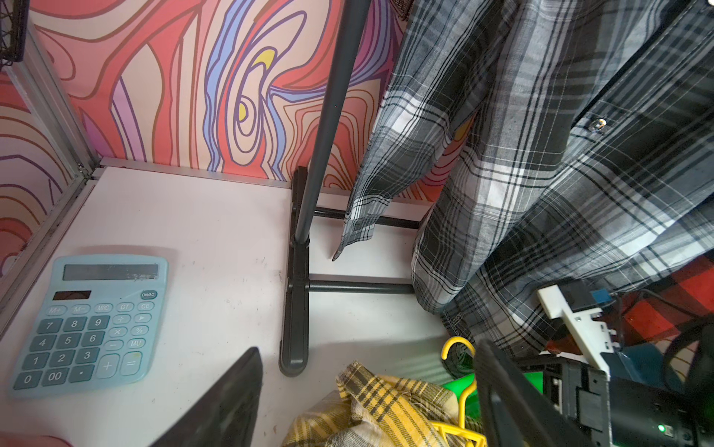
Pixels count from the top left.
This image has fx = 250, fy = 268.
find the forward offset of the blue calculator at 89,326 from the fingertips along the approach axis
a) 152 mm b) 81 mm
a) 152 mm
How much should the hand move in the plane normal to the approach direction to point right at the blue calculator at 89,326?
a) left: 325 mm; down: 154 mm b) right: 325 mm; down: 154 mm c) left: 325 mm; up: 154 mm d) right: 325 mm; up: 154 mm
a) left: 325 mm; down: 154 mm
